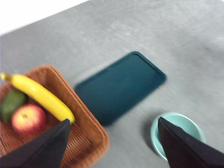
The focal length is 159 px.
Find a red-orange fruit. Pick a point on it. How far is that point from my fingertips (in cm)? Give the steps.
Where the fingertips would meet: at (116, 122), depth ≈ 12.3 cm
Red-orange fruit: at (28, 118), depth ≈ 34.7 cm
Forward = object depth - fingertip depth = 34.7 - 12.3 = 22.4 cm
Right of the fingertips ≈ -18.7 cm
Down from the fingertips ≈ 4.6 cm
Distance = √(forward² + right² + down²) = √(22.4² + (-18.7)² + 4.6²) = 29.5 cm
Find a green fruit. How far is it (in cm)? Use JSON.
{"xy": [11, 103], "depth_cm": 37.8}
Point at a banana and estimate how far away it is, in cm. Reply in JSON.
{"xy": [42, 96], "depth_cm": 39.8}
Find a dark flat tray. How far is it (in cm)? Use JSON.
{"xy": [121, 85], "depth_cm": 49.5}
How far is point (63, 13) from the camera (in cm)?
67.5
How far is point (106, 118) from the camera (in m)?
0.43
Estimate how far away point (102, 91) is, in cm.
47.9
